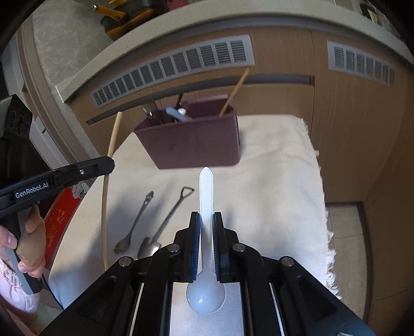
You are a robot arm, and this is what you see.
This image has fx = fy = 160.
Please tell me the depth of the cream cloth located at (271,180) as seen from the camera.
9.4 inches.
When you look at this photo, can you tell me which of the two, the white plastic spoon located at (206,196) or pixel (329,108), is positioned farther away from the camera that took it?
Pixel (329,108).
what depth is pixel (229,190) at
10.0 inches.
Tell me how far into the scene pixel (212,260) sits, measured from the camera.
4.4 inches.
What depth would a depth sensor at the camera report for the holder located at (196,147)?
10.7 inches.
